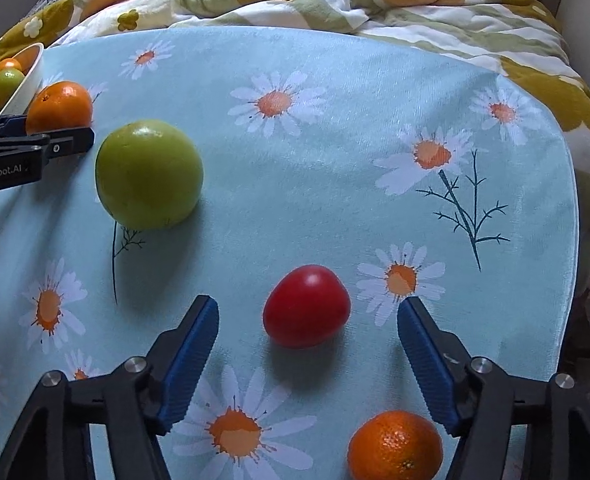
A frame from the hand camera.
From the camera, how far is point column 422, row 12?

50.3 centimeters

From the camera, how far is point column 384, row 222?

14.6 centimeters

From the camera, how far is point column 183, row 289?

14.4 centimeters

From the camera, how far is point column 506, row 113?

16.3 centimeters

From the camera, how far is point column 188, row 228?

15.5 centimeters

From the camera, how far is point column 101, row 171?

12.0 centimeters

